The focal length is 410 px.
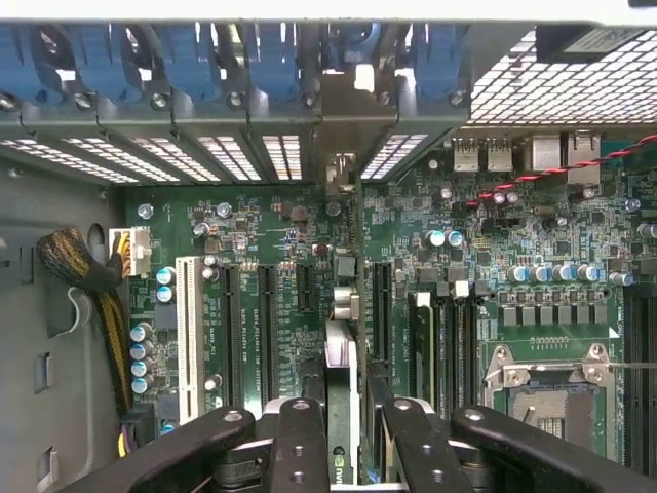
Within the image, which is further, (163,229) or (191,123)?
(163,229)

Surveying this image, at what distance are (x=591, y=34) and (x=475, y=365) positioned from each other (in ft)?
0.588

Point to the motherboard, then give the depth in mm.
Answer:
[287,236], 219 mm

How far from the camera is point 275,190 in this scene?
0.719ft

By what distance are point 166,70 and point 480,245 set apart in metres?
0.182

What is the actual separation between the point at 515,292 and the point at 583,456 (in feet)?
0.503

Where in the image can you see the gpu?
[343,339]

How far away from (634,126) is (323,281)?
0.553ft

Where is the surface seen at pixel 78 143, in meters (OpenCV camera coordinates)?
(-0.079, -0.034, 0.127)

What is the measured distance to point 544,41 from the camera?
9.2 centimetres

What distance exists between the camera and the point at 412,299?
218 mm

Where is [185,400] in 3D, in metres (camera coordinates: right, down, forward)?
(-0.072, 0.076, 0.204)

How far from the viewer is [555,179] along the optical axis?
20.4 centimetres

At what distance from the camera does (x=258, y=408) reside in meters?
0.218

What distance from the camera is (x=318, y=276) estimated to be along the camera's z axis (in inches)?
8.64

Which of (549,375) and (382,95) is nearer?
(382,95)

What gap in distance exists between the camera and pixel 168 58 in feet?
0.308

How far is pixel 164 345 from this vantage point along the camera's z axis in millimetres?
215

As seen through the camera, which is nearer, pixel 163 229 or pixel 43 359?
pixel 43 359
